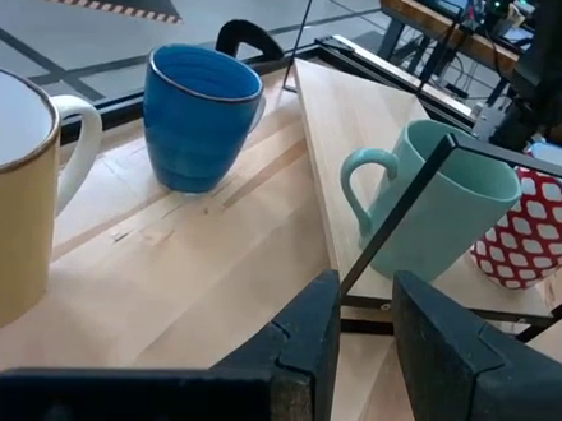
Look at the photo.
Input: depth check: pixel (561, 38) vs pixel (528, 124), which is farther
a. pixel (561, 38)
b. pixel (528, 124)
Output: b. pixel (528, 124)
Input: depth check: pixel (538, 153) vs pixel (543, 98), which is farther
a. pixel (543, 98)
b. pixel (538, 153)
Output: a. pixel (543, 98)
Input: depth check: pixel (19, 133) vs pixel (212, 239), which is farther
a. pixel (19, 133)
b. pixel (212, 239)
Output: b. pixel (212, 239)
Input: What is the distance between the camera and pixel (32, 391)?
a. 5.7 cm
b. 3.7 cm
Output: b. 3.7 cm
